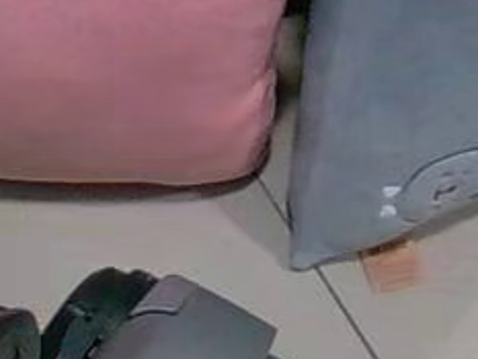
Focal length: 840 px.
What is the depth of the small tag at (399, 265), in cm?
66.9
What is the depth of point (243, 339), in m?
0.249
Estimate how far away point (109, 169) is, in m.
0.556
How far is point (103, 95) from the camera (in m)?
0.490
